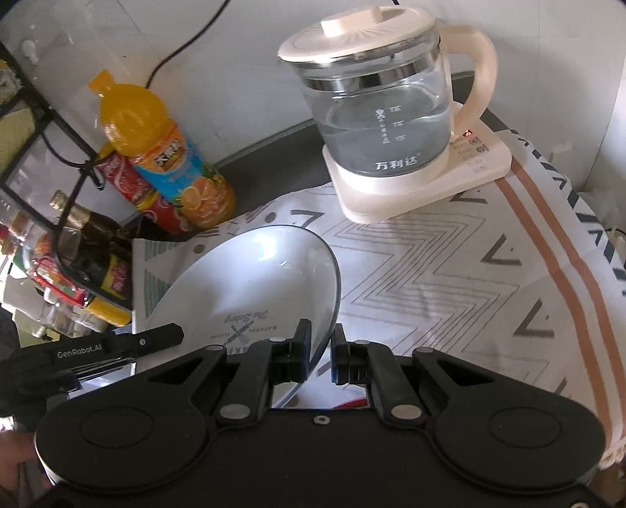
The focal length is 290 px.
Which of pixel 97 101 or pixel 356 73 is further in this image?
pixel 97 101

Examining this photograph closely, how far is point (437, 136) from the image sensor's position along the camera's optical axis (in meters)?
0.26

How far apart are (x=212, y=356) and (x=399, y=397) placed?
0.180 ft

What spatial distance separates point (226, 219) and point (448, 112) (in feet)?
1.10

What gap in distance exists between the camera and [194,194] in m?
0.36

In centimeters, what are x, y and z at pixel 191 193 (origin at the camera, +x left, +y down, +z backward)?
(17.7, -8.8, -36.0)

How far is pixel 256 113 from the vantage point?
379 mm

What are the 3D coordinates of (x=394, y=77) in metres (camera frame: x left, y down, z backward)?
(-0.059, -0.147, -0.200)

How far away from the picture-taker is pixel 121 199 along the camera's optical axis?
40.7 cm

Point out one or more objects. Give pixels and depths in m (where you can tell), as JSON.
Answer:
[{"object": "orange-drink bottle", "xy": [164, 156], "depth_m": 0.305}, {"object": "patterned cloth", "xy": [450, 281], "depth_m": 0.267}, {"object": "glass kettle", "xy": [384, 113]}]

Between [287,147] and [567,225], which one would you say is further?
[287,147]

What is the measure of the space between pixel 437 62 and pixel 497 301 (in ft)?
0.76

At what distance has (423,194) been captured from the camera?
0.30 m

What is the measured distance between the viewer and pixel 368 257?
31.3 cm

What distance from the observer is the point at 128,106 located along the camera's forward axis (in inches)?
9.69

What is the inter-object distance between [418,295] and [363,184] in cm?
13.5

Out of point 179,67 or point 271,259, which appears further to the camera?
point 179,67

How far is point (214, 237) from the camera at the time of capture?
410mm
